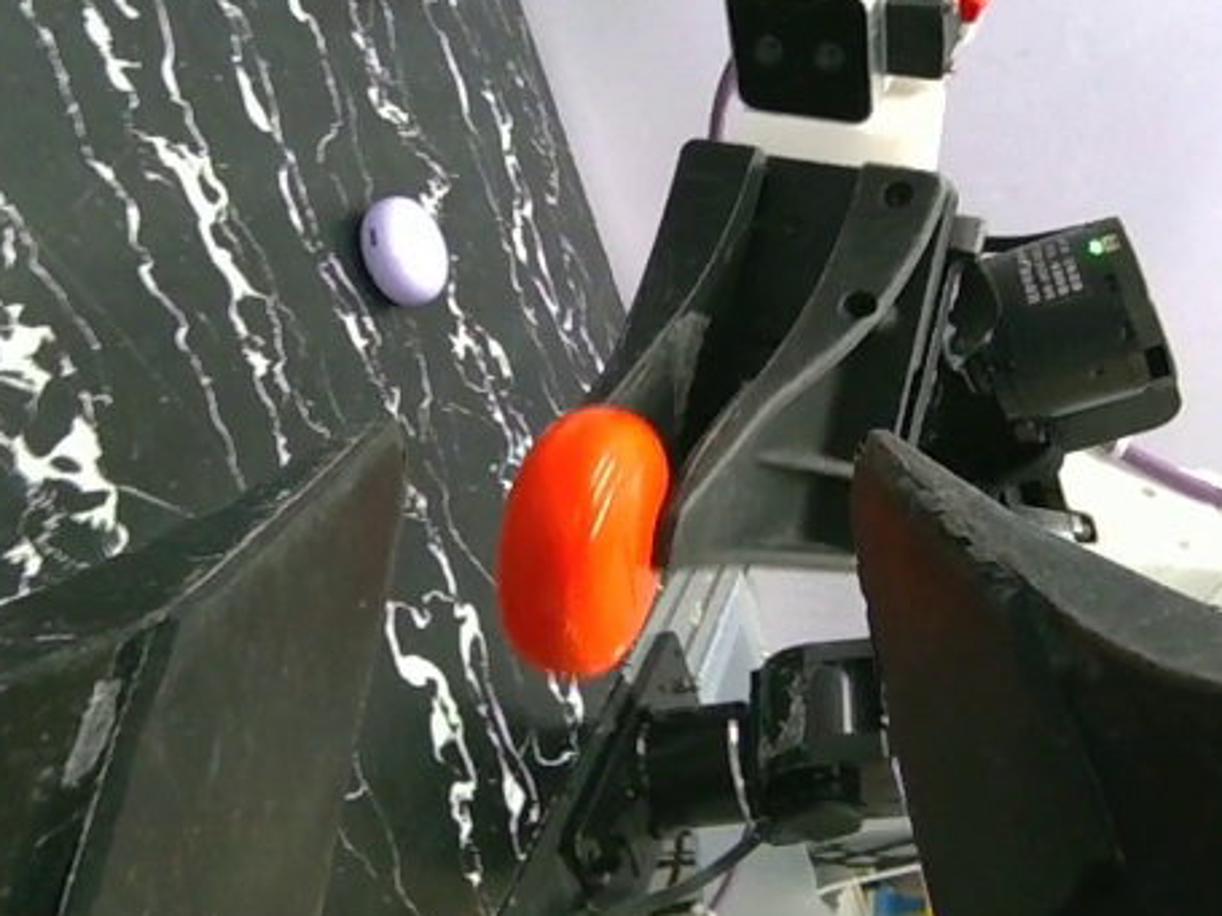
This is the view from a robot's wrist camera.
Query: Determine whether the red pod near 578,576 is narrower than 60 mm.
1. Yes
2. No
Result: 1.
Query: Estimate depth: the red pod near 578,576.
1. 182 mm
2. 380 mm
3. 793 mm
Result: 1.
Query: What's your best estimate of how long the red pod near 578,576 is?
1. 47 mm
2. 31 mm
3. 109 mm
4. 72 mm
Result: 1.
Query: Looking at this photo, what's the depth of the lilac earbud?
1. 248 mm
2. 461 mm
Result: 2.
